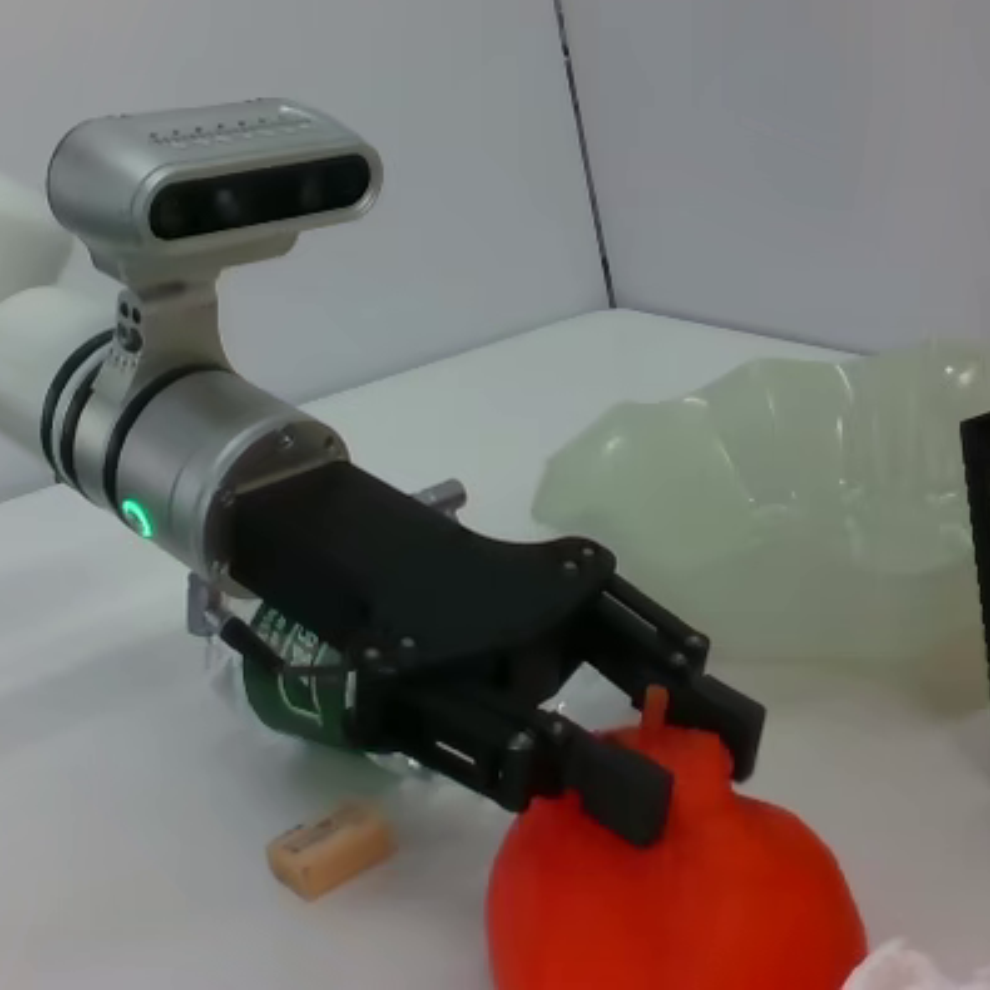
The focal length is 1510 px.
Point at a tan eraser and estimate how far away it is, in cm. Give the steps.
Position in the image: (322, 853)
Endpoints: (278, 878), (383, 819)
Span in pixels = √((383 − 278)² + (878 − 819)²) = 120 px
True span ≈ 3.5 cm
Distance = focal length × true span ÷ span in pixels = 1510 × 3.5 ÷ 120 = 44.0 cm
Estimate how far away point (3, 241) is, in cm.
53.5
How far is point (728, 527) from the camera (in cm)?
61.1
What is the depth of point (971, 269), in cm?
74.8
